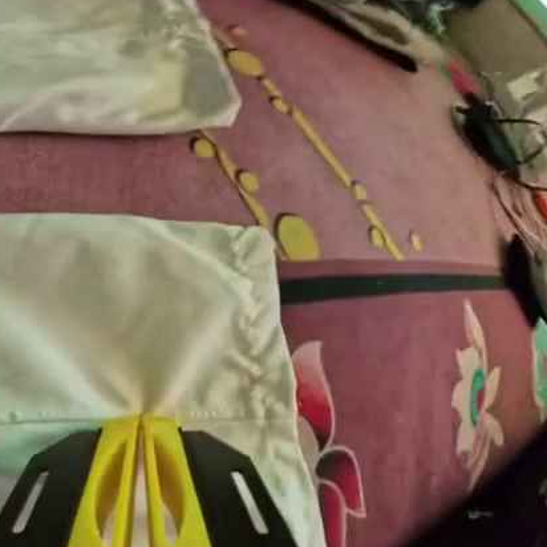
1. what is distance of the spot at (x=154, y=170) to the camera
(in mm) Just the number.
246
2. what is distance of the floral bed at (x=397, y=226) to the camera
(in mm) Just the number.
373
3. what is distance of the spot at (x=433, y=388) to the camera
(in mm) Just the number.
337
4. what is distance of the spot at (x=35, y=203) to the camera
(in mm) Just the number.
193
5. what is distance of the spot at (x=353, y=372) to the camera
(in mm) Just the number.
279
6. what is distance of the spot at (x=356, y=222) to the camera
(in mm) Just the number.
337
